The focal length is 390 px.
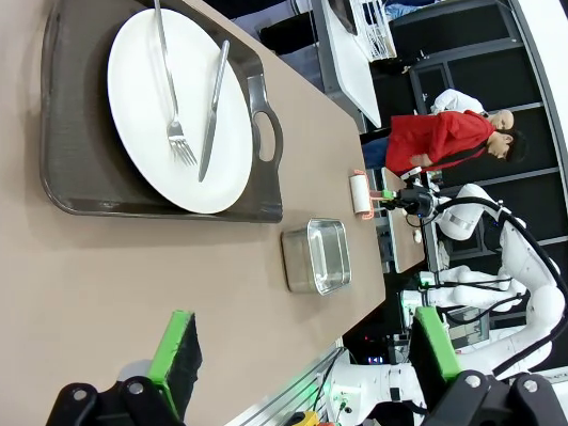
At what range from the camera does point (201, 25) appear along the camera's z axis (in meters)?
0.492

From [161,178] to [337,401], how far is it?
0.883 metres

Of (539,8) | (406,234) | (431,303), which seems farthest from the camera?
(539,8)

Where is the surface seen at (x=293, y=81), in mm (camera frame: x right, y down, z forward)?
(18, -282, 802)

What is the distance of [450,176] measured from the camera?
15.587 ft

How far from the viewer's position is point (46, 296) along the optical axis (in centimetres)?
26.4

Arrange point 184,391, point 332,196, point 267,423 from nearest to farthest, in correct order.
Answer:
1. point 184,391
2. point 267,423
3. point 332,196

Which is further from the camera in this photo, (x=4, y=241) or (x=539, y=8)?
(x=539, y=8)

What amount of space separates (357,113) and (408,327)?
1.219m

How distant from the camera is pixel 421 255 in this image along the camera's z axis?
9.220 ft

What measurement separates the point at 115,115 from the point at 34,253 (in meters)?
0.145

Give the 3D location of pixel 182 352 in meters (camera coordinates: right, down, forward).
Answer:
(-0.034, 0.047, 0.121)

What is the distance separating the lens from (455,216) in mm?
1169

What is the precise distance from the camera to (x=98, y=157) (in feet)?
1.088

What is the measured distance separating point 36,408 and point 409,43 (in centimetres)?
566.3

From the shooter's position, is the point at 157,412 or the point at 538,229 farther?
the point at 538,229

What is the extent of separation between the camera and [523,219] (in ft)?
13.926

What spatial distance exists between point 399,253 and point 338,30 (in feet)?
4.308

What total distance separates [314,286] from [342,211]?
37.5cm

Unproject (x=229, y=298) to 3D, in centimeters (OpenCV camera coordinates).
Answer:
(-7.0, 10.8, 48.1)

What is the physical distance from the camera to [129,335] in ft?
1.091

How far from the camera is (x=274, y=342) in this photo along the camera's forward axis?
55.9 cm

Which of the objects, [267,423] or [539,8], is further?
[539,8]
